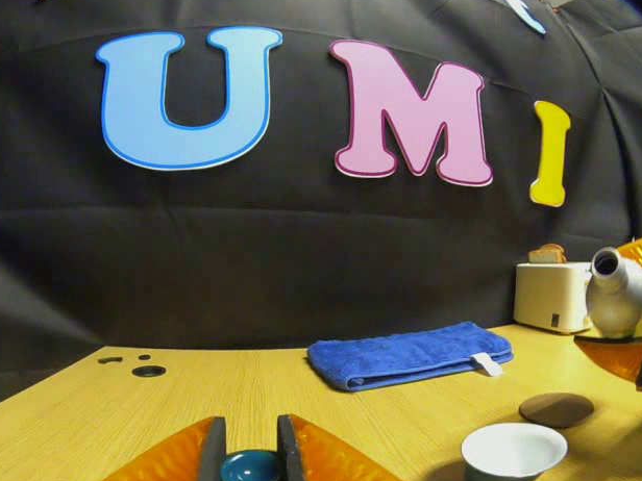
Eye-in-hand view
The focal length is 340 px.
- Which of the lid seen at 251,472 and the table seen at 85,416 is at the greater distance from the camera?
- The table.
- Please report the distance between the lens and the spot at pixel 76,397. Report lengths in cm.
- Approx. 29.1 centimeters.
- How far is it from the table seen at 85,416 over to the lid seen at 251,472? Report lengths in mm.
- Approx. 303 millimeters.
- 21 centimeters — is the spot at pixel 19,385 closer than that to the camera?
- No.
